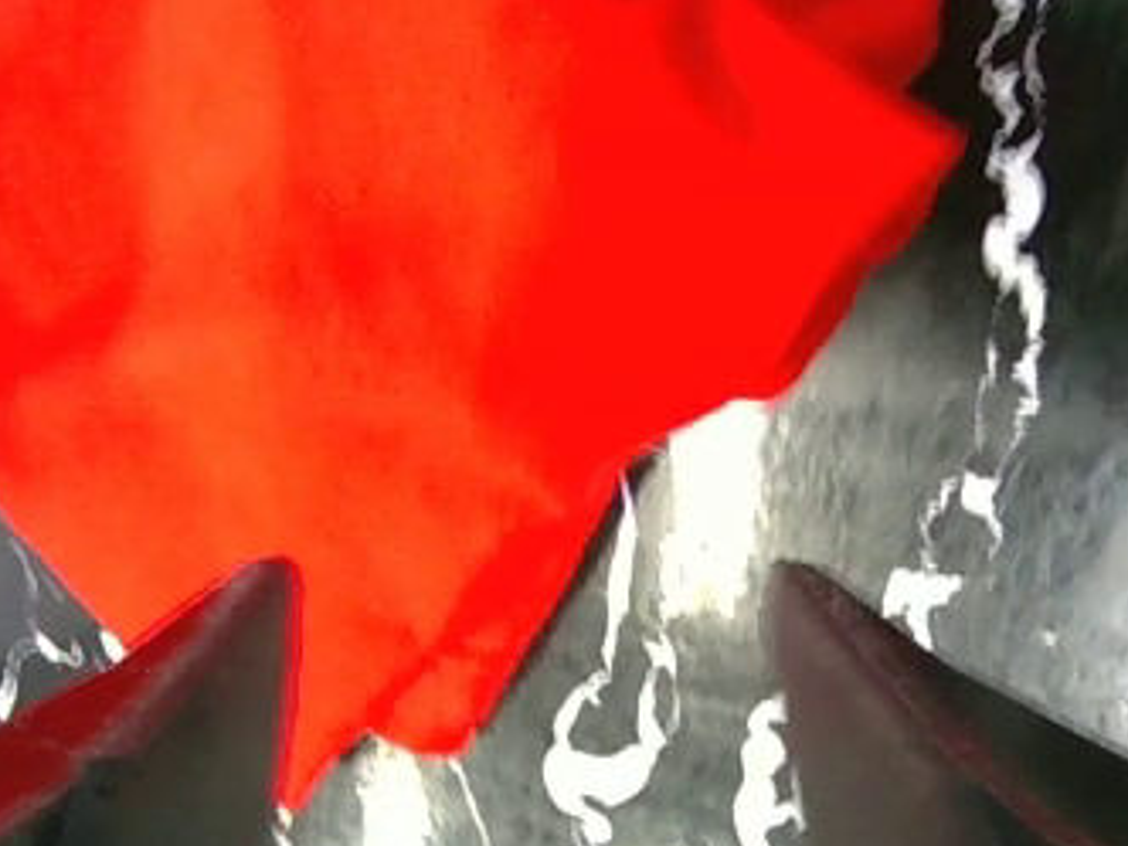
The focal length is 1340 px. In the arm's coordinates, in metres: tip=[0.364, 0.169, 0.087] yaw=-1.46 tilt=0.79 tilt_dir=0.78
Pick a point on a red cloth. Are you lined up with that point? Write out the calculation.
Red cloth: at (314, 93)
Going straight down, the gripper lands at: (786, 422)
Offset right in the picture: about -0.061 m
Offset up in the picture: about 0.052 m
Picture right, in the arm's axes = (cos(yaw), sin(yaw)) = (cos(-1.46), sin(-1.46)) = (0.111, -0.994)
Picture up, in the arm's axes = (-sin(yaw), cos(yaw)) = (0.994, 0.111)
Move = offset right * picture right + offset up * picture up = -0.061 * (0.111, -0.994) + 0.052 * (0.994, 0.111) = (0.045, 0.066) m
Goal = tip + move = (0.364, 0.169) + (0.045, 0.066) = (0.409, 0.235) m
Length of the move = sqrt(0.045^2 + 0.066^2) = 0.080 m
Lined up (within 0.02 m)? 0.080 >= 0.02, so no
